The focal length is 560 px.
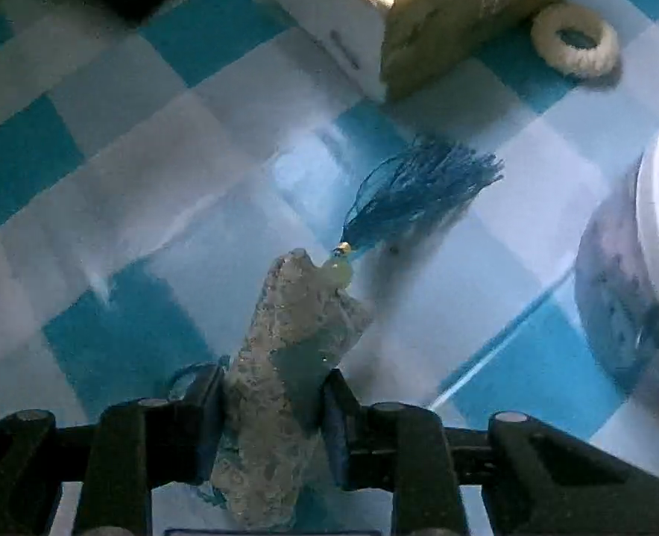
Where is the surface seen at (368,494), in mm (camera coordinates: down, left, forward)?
(77, -14, 179)

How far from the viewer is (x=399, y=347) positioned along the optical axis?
0.20 meters

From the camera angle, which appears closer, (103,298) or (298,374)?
(298,374)

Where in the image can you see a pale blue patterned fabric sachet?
(285,336)

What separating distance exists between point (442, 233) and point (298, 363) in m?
0.10

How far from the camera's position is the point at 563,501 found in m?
0.07

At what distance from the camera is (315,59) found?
0.781ft

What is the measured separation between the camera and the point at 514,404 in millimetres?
187

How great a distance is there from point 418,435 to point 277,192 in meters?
0.14

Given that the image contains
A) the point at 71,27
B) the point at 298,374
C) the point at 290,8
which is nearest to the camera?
the point at 298,374

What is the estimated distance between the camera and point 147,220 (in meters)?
0.22

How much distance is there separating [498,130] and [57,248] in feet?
0.63

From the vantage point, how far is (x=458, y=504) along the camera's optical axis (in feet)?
0.24

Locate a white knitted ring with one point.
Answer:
[573, 44]

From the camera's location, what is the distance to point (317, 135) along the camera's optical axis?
0.738 feet

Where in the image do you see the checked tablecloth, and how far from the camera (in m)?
[83,160], 0.227 m

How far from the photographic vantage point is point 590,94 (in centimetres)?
22.8

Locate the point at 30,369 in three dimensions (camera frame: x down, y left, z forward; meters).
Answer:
(0.041, 0.118, 0.196)

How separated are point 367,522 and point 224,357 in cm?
7.8

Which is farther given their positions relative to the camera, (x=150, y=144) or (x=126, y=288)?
(x=150, y=144)
